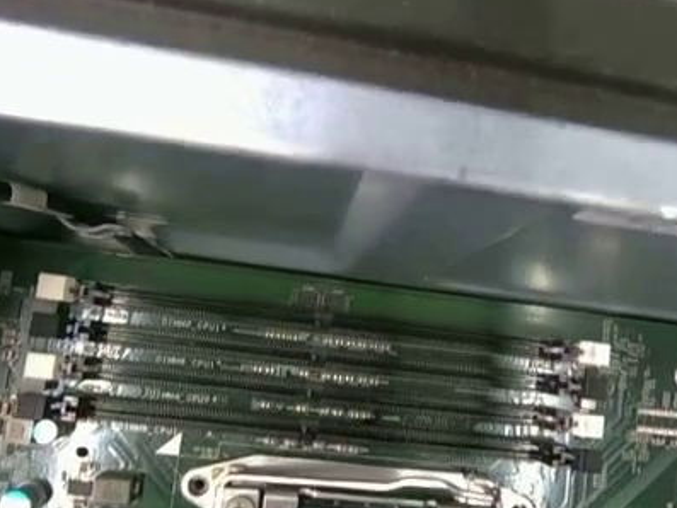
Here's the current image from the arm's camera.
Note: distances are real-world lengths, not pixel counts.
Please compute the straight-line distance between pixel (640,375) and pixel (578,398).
Pixel (578,398) lies at a distance from pixel (640,375) of about 3.3 cm.
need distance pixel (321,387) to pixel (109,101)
Measured in 3D, the distance from pixel (321,387) to pixel (109,101) is 15.2 cm.
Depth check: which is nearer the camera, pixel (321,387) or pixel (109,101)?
From the camera's viewpoint, the closer of pixel (321,387) and pixel (109,101) is pixel (109,101).
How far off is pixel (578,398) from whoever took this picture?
Pixel (578,398) appears at a camera distance of 18.7 cm.
